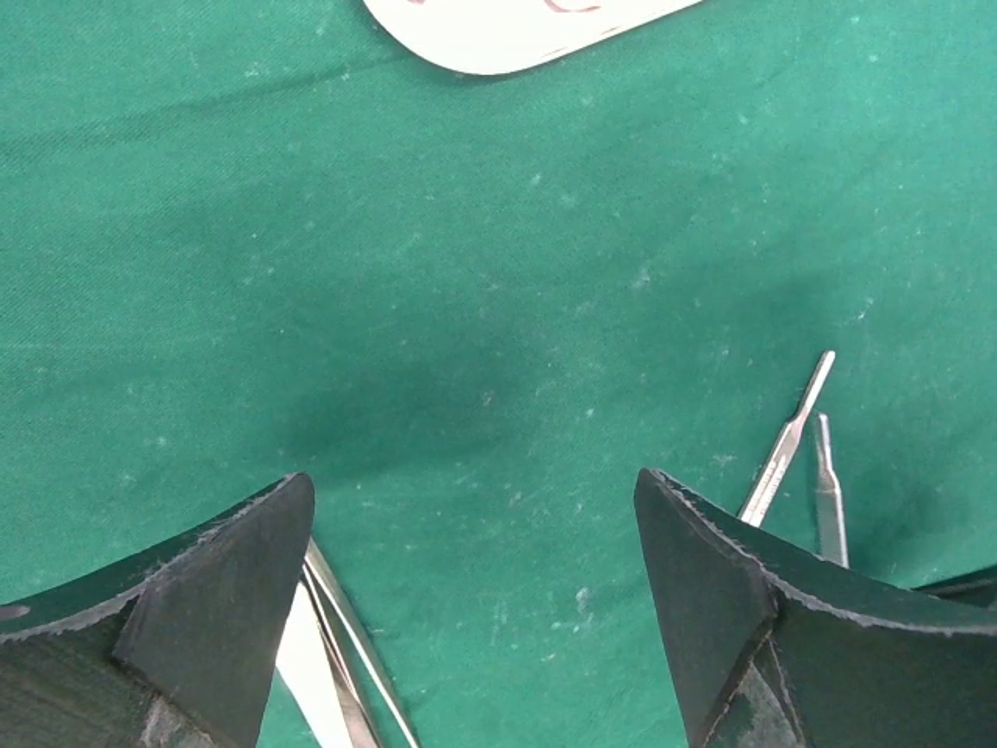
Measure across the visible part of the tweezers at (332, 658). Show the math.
True size ≈ 3.0 cm
Endpoints: (285, 683), (370, 640)
Apparent size = √((370 - 285)² + (683 - 640)²) = 95 px
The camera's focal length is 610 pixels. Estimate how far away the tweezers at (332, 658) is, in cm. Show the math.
Distance from the camera = focal length × true size / apparent size = 610 × 3.0 / 95 = 19.3 cm
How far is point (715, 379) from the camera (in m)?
0.211
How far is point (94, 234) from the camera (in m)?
0.152
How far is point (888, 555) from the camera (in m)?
0.254
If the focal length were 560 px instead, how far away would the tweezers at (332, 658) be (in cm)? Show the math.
Distance from the camera = focal length × true size / apparent size = 560 × 3.0 / 95 = 17.7 cm
